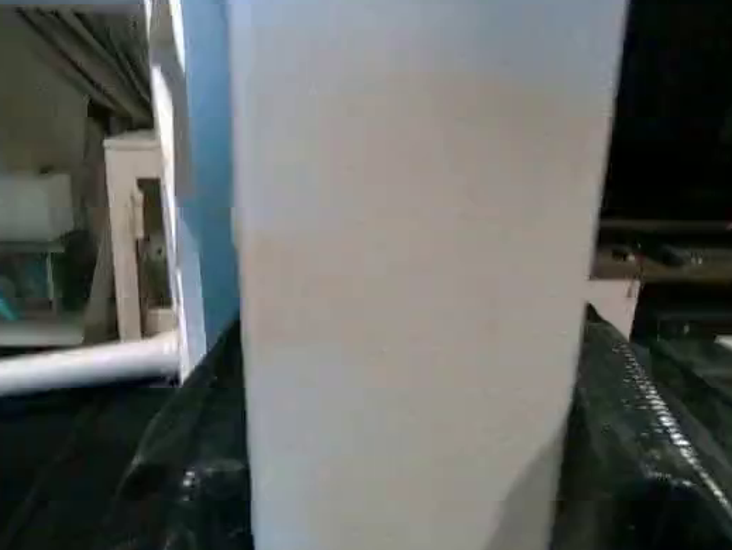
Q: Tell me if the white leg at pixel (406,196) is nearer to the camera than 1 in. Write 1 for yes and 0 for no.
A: 0
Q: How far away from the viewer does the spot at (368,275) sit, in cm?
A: 6.3 cm.
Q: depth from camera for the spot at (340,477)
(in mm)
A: 71 mm.
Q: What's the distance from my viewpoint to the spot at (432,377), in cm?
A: 6.7 cm.
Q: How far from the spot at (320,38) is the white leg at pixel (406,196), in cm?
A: 1.8 cm.
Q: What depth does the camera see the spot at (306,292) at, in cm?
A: 6.4 cm.
